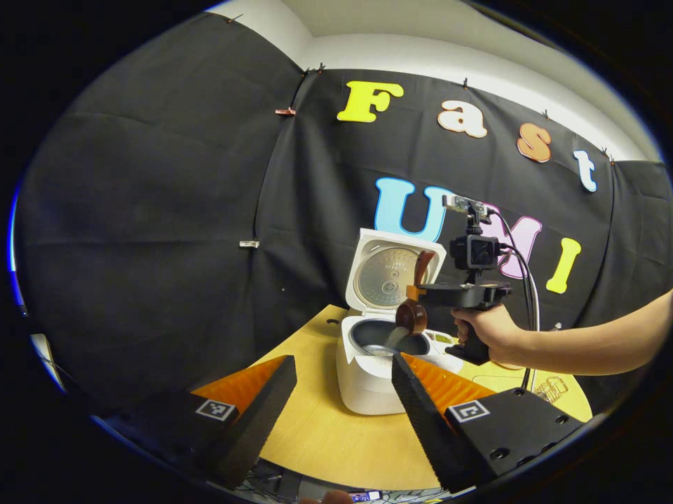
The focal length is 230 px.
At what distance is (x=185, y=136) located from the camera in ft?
1.68

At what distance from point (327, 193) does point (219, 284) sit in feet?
2.07

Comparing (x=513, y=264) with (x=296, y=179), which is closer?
(x=513, y=264)

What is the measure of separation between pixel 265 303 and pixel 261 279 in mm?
138

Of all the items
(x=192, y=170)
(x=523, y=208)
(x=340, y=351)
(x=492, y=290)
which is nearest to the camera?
(x=492, y=290)

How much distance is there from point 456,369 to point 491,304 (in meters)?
0.19

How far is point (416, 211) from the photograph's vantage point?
2.845 ft

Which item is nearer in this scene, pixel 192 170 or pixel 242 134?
pixel 192 170

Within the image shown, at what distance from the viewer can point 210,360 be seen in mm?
789

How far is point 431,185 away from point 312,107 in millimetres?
736

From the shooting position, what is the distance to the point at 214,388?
86 millimetres

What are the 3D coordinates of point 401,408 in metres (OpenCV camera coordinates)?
(0.131, 0.365, 0.339)

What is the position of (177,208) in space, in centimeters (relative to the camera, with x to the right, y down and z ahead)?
(-52.2, -16.4, 58.5)

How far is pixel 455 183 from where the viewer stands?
0.80 metres

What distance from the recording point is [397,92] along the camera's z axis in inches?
32.02

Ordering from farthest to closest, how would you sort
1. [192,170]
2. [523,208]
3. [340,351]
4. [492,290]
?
[523,208]
[192,170]
[340,351]
[492,290]

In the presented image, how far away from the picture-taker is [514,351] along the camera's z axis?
0.670 feet

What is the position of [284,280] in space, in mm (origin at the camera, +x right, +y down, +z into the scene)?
(-248, 152, 1035)

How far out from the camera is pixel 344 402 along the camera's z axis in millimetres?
371

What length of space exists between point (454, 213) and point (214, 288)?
3.412 ft

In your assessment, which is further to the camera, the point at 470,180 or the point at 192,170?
the point at 470,180

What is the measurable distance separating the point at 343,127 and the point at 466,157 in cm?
58.0

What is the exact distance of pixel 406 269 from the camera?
22.14 inches
